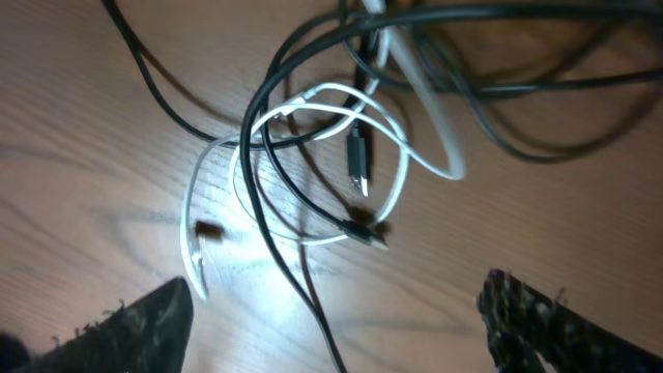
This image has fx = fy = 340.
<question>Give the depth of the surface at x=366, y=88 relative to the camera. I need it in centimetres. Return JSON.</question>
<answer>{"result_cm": 21.1}</answer>
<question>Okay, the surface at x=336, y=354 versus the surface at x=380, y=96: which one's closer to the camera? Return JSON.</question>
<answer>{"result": "surface at x=380, y=96"}</answer>
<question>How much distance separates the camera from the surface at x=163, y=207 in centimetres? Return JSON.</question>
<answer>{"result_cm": 24.7}</answer>
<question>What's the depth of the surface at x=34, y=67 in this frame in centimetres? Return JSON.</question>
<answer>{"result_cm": 22.5}</answer>
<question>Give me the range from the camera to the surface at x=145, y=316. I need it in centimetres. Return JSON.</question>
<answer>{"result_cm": 7.2}</answer>
